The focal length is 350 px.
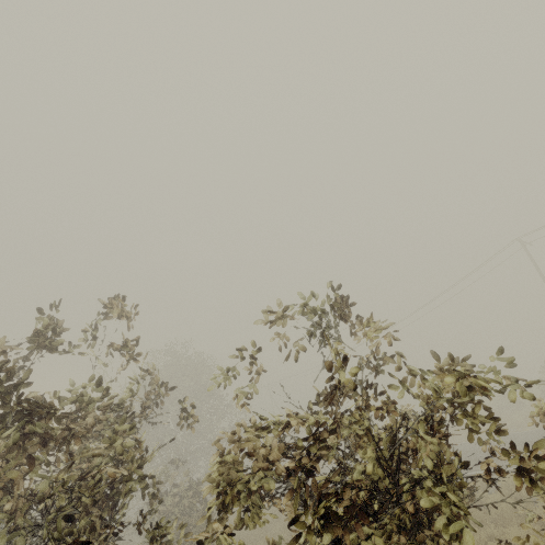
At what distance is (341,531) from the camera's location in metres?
1.99

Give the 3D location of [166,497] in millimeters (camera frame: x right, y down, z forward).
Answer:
(-4282, 9229, 14022)

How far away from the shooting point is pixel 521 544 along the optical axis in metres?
1.98

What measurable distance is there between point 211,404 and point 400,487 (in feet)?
87.8

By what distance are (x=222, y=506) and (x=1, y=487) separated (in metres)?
2.67

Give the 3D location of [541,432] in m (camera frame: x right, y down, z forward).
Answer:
(14.78, 8.87, 17.72)

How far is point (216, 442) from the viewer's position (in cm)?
340

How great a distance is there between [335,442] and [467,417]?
4.11 ft

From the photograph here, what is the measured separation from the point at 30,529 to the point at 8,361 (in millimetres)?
1869

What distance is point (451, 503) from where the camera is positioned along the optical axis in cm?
213

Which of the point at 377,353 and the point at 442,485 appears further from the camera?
the point at 377,353

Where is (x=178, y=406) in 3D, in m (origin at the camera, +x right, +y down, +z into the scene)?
(-7.61, 11.13, 28.63)

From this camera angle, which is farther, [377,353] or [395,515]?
[377,353]

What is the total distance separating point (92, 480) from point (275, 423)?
94.3 inches

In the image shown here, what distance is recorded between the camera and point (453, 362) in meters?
2.83

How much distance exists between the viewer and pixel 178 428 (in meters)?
27.9

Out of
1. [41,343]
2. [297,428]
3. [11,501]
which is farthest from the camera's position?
[41,343]

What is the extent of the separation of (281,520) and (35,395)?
20294mm

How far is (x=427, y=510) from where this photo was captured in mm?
2260

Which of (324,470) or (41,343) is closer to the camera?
(41,343)

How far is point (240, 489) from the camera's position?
3.19 metres

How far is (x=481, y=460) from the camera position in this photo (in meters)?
16.6

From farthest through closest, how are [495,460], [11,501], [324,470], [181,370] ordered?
[324,470], [181,370], [495,460], [11,501]
